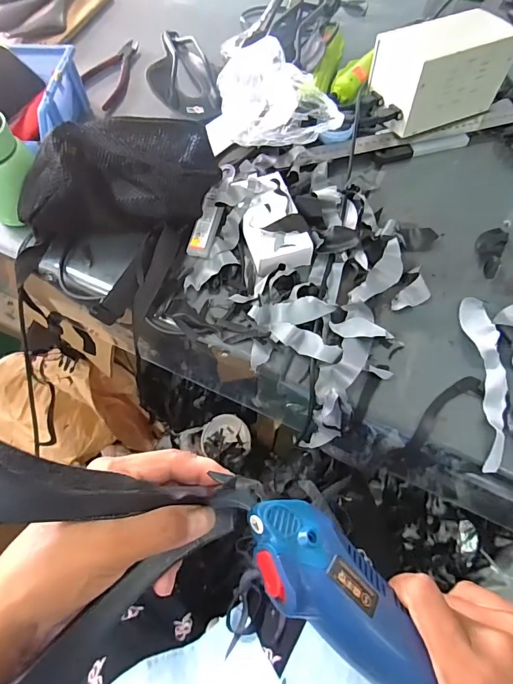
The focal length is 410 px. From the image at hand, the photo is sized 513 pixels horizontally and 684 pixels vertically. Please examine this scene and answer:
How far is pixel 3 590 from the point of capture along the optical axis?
0.634 ft

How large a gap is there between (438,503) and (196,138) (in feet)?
3.123

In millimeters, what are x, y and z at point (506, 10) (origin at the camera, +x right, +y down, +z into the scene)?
(437, -583, 713)

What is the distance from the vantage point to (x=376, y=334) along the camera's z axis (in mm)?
427

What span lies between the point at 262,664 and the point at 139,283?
0.417 meters

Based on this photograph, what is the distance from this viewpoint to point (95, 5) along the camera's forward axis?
717mm

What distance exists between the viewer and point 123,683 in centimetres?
46.2

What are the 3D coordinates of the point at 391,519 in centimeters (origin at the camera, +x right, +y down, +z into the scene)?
(30.3, 39.9, 97.1)

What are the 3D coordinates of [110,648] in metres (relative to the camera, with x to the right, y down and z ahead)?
(-0.174, 0.363, 0.500)

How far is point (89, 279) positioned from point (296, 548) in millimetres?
375

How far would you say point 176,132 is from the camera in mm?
432

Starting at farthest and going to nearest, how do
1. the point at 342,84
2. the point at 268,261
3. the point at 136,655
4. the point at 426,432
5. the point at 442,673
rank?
the point at 342,84, the point at 136,655, the point at 268,261, the point at 426,432, the point at 442,673

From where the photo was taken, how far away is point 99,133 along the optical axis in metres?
0.423

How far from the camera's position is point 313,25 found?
618 mm

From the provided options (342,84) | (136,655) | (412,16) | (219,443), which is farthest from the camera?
(219,443)

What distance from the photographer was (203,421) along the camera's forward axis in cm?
103.0

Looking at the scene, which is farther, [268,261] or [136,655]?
[136,655]

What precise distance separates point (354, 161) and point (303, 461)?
16.08 inches

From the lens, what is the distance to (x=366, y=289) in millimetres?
456

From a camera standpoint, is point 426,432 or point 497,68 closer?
point 426,432

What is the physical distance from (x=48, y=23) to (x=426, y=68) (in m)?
0.647

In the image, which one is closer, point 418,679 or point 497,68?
point 418,679

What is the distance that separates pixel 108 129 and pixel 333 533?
0.440 meters
